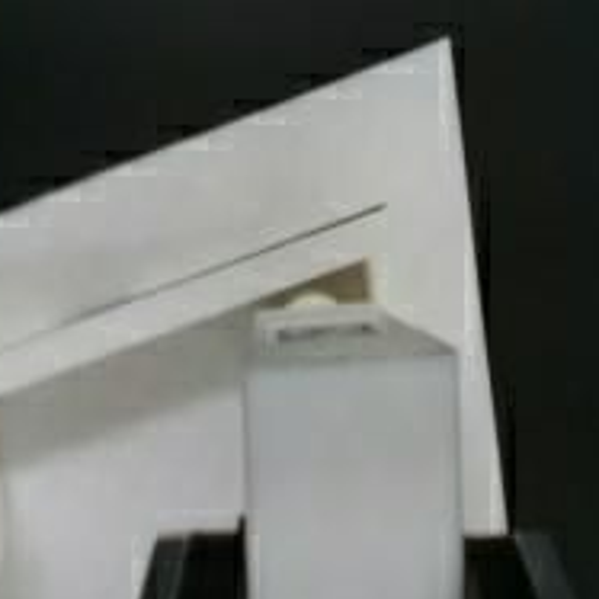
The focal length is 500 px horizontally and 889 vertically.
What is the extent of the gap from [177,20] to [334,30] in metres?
0.051

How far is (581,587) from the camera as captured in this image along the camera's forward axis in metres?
0.160

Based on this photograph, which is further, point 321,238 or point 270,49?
point 270,49

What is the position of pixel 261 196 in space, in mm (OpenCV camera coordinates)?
(-10, -15, 136)

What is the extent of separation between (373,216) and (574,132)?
7.1cm

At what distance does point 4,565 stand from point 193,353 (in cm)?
7.9

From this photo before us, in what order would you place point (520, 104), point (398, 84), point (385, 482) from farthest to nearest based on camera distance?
point (520, 104) → point (398, 84) → point (385, 482)

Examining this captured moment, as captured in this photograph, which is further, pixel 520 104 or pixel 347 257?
pixel 520 104

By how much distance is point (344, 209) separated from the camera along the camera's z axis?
134 mm

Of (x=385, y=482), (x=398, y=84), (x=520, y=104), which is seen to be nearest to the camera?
(x=385, y=482)

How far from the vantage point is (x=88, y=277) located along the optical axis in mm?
142

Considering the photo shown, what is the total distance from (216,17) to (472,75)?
0.082m

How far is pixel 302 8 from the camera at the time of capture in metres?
0.162

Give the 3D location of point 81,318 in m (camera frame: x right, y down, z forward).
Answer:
(-0.060, 0.003, 0.143)

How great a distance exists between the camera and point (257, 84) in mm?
164

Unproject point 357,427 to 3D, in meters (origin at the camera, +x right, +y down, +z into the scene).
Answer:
(0.008, 0.010, 0.071)

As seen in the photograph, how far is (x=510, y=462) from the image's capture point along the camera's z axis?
160 mm

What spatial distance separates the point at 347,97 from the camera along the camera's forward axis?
13.3 centimetres

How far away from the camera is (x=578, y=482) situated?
6.22 inches

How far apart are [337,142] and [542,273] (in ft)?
0.238

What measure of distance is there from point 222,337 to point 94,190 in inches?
1.79

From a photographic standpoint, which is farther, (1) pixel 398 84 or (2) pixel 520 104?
(2) pixel 520 104

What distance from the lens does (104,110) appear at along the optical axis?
0.170m
